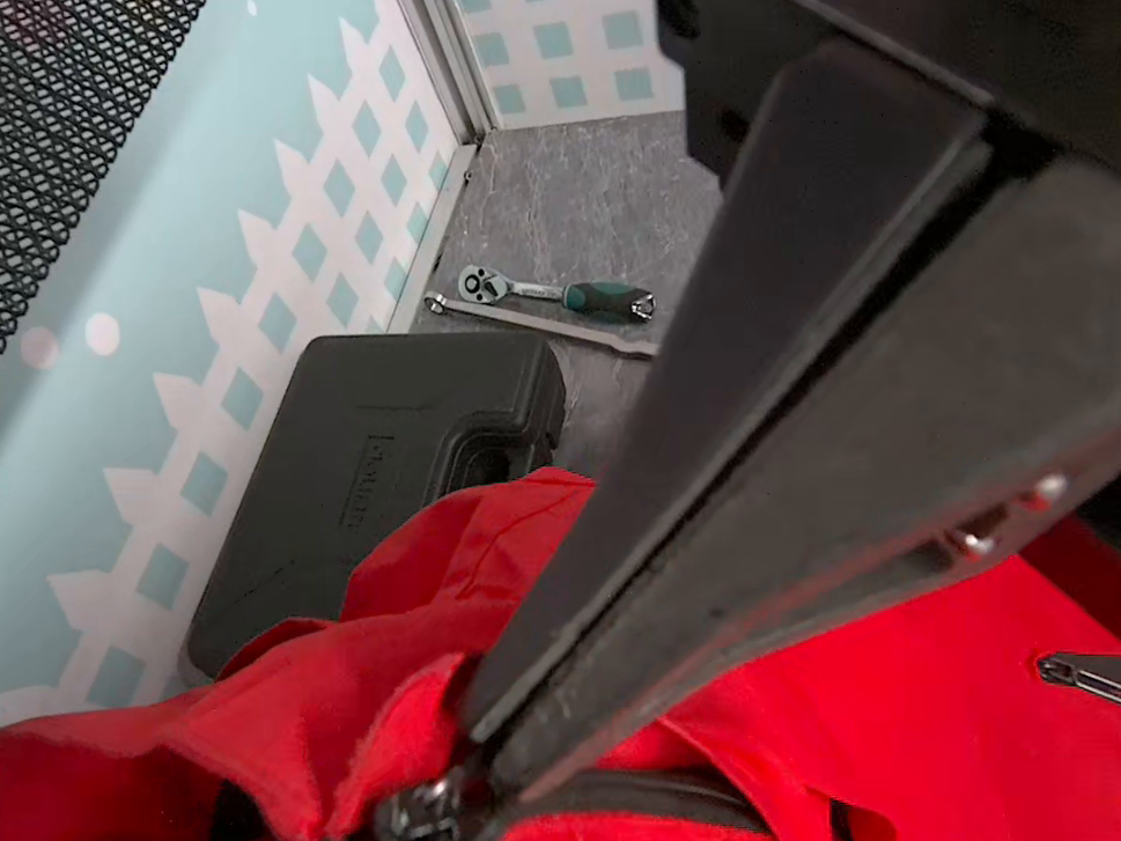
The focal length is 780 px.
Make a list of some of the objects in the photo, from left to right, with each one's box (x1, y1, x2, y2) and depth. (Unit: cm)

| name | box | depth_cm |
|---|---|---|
| black plastic tool case | [186, 332, 566, 678] | 50.4 |
| ratchet wrench | [457, 265, 655, 323] | 54.0 |

